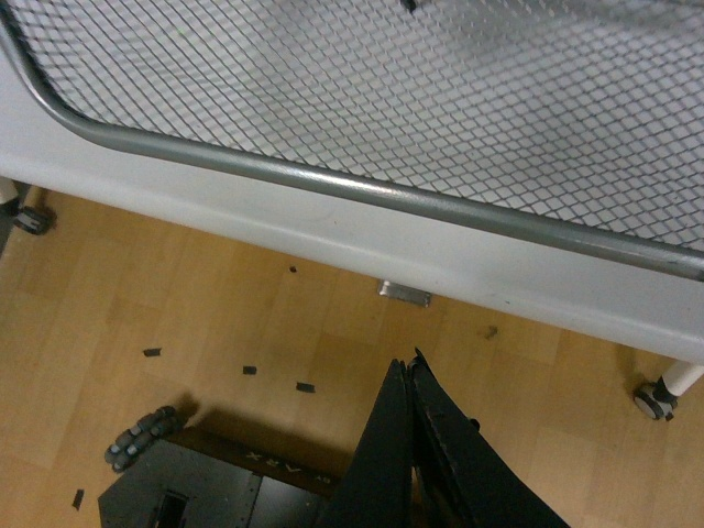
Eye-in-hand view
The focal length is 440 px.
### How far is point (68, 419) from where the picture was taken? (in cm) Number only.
105.8

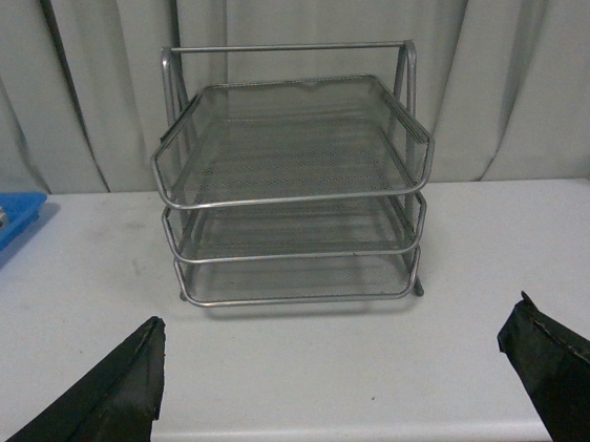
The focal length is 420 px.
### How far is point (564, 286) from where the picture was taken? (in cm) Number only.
51.9

